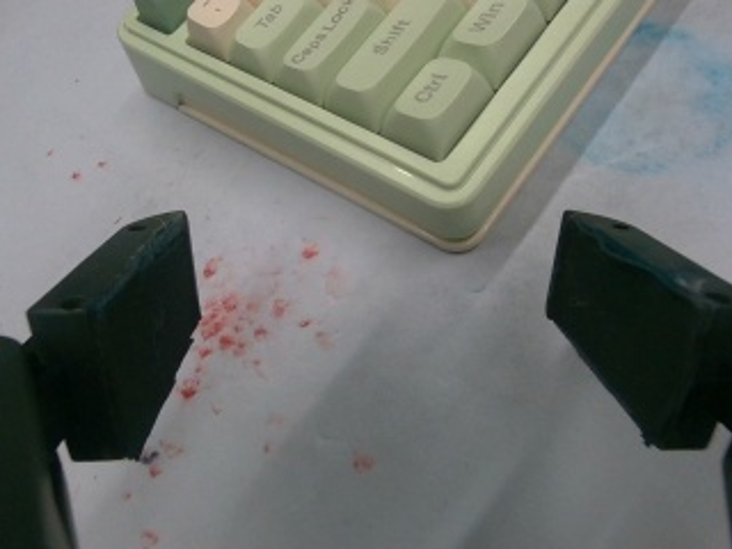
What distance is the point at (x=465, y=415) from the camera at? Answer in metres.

0.111 m

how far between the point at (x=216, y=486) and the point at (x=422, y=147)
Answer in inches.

3.8 in

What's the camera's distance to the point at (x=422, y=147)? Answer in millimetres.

116 mm

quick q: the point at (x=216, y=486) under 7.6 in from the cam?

Yep

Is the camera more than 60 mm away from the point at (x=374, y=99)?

Yep

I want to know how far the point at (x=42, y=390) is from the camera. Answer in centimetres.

6.8 cm

